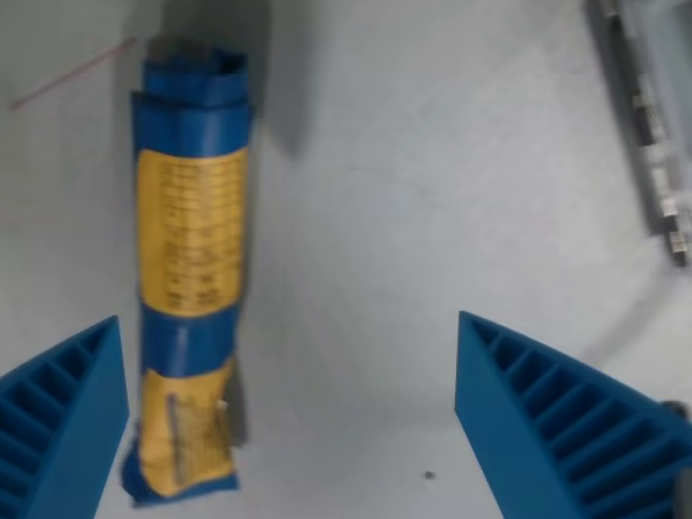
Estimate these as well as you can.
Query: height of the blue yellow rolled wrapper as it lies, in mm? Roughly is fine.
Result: About 37mm.
